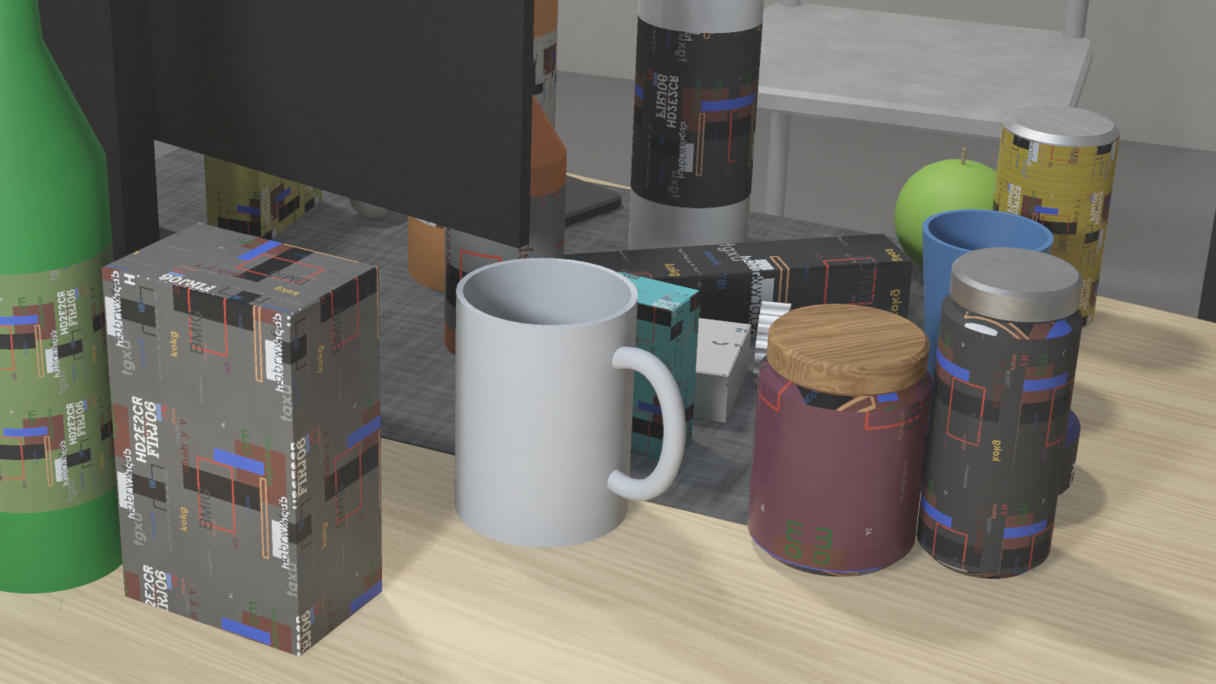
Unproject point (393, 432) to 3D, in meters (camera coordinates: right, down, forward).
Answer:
(-0.109, 0.046, 1.036)

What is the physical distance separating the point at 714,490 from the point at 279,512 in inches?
9.91

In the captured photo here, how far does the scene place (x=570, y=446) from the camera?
91.5 cm

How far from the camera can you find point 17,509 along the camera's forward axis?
2.839 ft

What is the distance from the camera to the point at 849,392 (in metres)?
0.878

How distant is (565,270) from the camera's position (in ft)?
3.160

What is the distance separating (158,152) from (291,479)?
2.791 metres

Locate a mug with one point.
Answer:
(552, 402)

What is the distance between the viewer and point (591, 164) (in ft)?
11.551

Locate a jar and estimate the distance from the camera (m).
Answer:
(839, 439), 0.884 m

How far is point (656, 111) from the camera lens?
122.5 cm

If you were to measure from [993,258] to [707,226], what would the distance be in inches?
14.39

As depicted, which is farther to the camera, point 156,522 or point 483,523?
point 483,523

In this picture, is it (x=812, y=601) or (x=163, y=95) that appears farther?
(x=163, y=95)

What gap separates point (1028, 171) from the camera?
1.143m

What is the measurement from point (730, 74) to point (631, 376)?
0.337m

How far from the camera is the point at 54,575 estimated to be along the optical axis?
2.892 feet

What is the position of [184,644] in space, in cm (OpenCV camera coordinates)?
(-17.8, 12.7, 85.0)

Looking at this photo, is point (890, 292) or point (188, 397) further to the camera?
point (890, 292)
